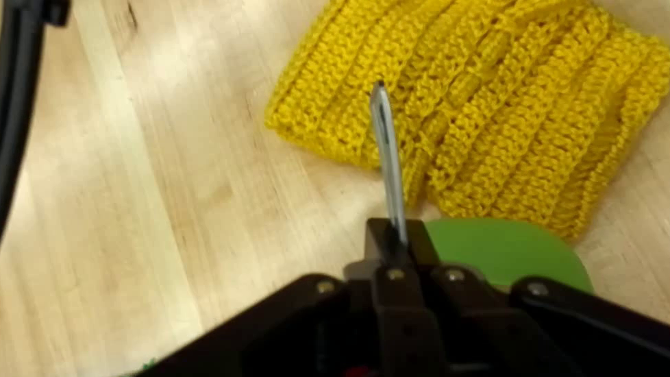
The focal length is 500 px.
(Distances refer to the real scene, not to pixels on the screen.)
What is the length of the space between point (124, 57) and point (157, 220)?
13.5cm

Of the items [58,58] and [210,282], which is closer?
[210,282]

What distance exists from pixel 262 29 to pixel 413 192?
0.556 ft

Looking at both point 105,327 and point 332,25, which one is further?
point 105,327

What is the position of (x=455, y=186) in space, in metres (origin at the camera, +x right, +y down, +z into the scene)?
(0.069, -0.001, 0.295)

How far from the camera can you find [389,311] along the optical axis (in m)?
0.104

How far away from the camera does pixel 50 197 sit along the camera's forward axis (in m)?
0.382

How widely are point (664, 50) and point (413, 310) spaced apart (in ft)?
0.839

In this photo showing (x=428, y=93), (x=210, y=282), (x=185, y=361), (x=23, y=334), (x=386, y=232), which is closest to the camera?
(x=185, y=361)

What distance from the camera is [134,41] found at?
0.388 m

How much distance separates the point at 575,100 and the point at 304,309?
233 mm

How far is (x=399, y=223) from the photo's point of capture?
0.159 m

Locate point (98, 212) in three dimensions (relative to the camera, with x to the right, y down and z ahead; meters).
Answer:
(-0.178, 0.018, 0.369)

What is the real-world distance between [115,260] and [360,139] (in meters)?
0.205

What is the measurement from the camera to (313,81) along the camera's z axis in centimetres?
30.1

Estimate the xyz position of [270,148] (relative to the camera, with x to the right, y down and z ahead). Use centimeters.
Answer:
(-4.5, -2.8, 34.7)

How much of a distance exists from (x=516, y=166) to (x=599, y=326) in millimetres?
192

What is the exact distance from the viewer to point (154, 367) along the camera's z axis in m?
0.091

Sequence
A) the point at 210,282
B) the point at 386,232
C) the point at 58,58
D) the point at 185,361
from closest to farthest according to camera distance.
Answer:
the point at 185,361 → the point at 386,232 → the point at 210,282 → the point at 58,58

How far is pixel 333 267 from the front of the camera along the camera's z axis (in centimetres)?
32.1

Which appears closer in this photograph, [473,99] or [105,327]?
[473,99]

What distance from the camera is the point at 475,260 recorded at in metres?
0.225

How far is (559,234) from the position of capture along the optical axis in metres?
0.281
